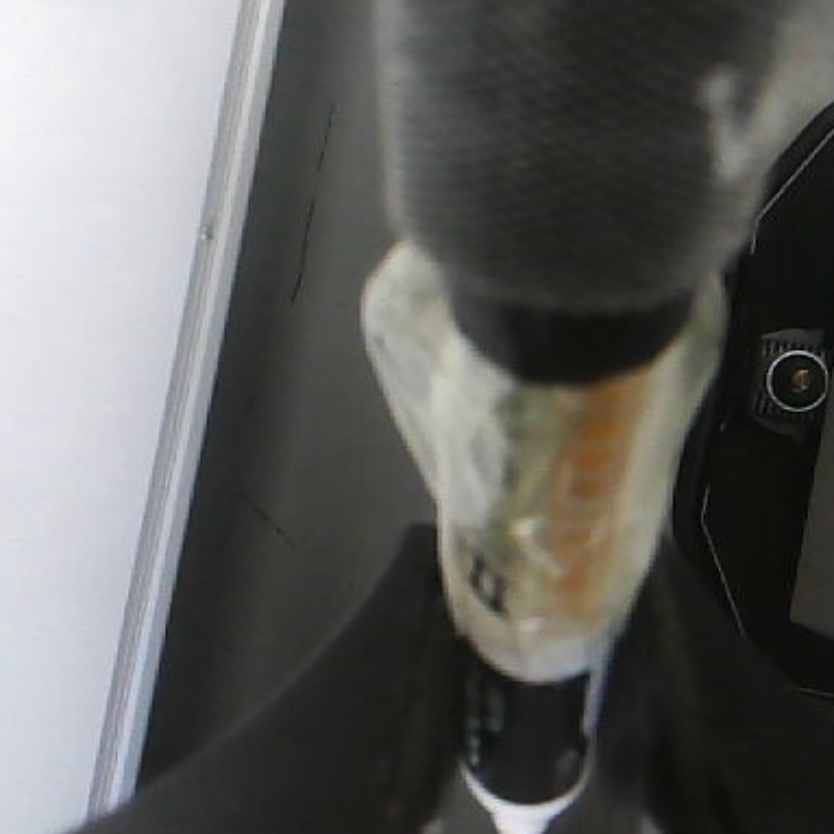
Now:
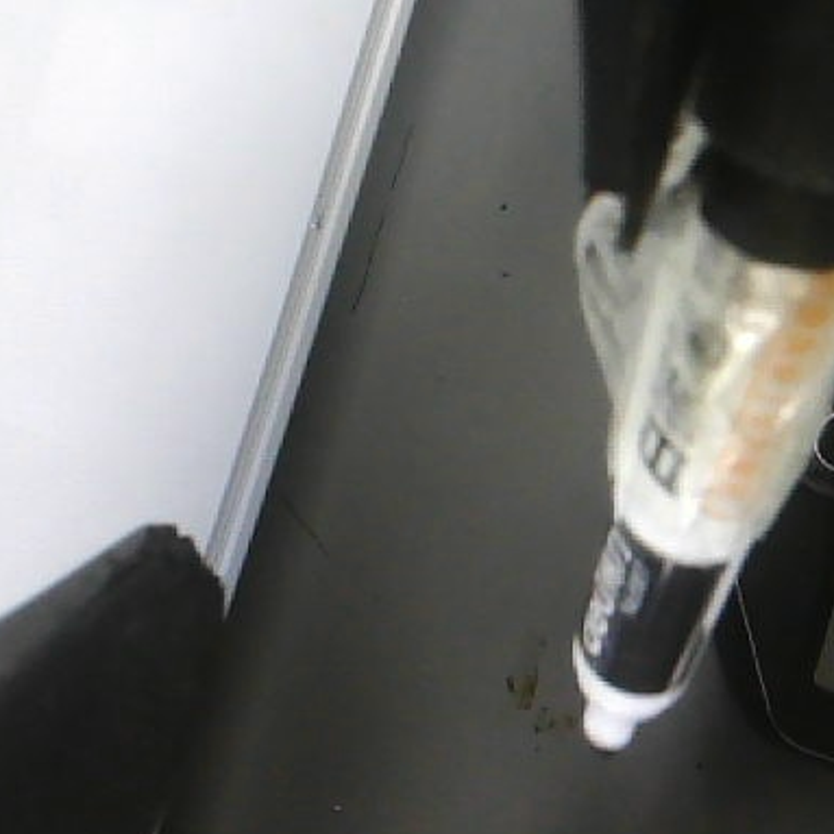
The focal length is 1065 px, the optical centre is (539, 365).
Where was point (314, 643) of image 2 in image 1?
[292, 638]
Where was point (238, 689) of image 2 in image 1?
[221, 692]
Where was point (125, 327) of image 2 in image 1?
[9, 368]
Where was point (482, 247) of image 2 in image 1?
hidden
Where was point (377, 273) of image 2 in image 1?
[313, 258]
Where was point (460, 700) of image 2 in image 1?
hidden
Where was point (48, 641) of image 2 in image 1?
on the gripper
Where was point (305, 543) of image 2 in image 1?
[272, 539]
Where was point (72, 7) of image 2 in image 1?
out of view
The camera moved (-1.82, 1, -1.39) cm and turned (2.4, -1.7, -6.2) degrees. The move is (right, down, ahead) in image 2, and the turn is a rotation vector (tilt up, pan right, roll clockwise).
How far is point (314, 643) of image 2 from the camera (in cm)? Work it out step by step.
In image 1: (292, 638)
Lens distortion: small
With the camera's turn undone = (292, 638) rotated by (-2.4, 1.7, 6.2) degrees = (292, 657)
Parallax in x = 292 − 314 = -22 px
Pixels from centre = 292 − 539 = -247 px
Depth = (focal length × move right − pixels from centre × move ahead) ÷ parallax = (1065 × (-1.82) − (-247) × (-1.39)) ÷ (-22) = (-1938.3 − 343.33) ÷ (-22) = -2281.63 ÷ (-22) = 103.7 cm
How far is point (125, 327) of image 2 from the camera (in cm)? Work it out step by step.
In image 1: (9, 368)
Lens distortion: small
With the camera's turn undone = (9, 368) rotated by (-2.4, 1.7, 6.2) degrees = (48, 357)
Parallax in x = 48 − 125 = -77 px
Pixels from centre = 48 − 539 = -491 px
Depth = (focal length × move right − pixels from centre × move ahead) ÷ parallax = (1065 × (-1.82) − (-491) × (-1.39)) ÷ (-77) = (-1938.3 − 682.49) ÷ (-77) = -2620.79 ÷ (-77) = 34.0 cm
